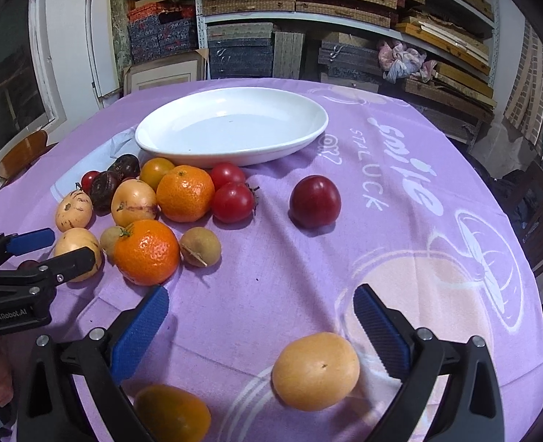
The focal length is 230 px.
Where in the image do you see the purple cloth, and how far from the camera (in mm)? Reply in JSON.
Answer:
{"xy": [300, 276], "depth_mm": 146}

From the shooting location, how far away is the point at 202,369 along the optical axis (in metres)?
0.105

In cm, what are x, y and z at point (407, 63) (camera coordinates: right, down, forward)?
(75.8, -86.0, 83.0)

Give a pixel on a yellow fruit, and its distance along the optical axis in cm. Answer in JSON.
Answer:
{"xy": [316, 371], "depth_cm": 8.3}

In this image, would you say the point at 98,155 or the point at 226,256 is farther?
the point at 98,155

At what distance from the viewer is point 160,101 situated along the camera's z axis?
1.468ft

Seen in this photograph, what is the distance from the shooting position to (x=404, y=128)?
367mm

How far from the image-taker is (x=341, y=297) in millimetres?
137

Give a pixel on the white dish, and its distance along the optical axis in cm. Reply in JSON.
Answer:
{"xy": [233, 126], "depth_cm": 29.7}

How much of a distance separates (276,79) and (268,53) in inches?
29.63

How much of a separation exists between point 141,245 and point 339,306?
0.423ft

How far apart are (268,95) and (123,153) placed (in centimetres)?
25.6

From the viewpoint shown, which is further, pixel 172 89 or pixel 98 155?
pixel 172 89

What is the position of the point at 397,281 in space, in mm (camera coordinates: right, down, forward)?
(97, 45, 147)

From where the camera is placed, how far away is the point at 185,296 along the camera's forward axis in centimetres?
13.7

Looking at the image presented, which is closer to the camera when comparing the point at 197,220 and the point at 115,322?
the point at 115,322

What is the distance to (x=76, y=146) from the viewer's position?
319 millimetres

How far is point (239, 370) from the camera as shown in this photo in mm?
106

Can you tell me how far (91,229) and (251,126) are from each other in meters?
0.242

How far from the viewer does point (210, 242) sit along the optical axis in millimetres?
142
